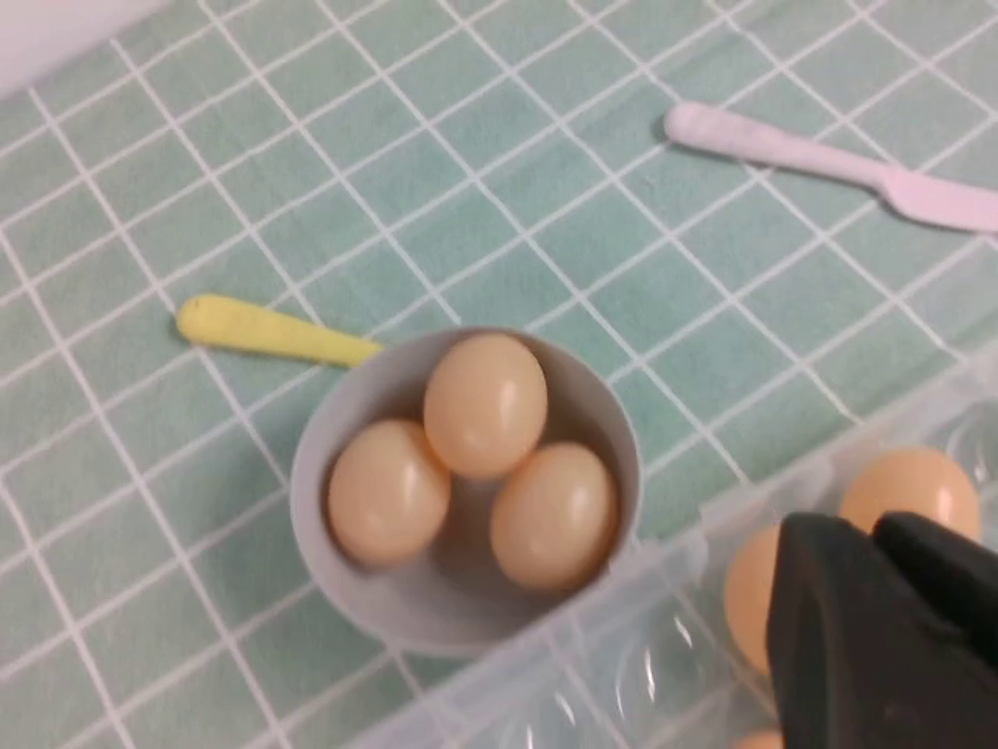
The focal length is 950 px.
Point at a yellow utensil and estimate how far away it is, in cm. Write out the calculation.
Position in the image: (273, 331)
Edges: (273, 357), (281, 312)
Apparent span = √((281 − 273)² + (357 − 312)²) = 46 px
Real span ≈ 2.1 cm
Distance from the camera = focal length × real span / apparent span = 950 × 2.1 / 46 = 43.4 cm
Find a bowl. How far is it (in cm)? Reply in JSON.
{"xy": [351, 585], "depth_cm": 33.4}
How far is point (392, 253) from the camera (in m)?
0.440
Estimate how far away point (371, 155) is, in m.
0.470
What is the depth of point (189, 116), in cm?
49.8
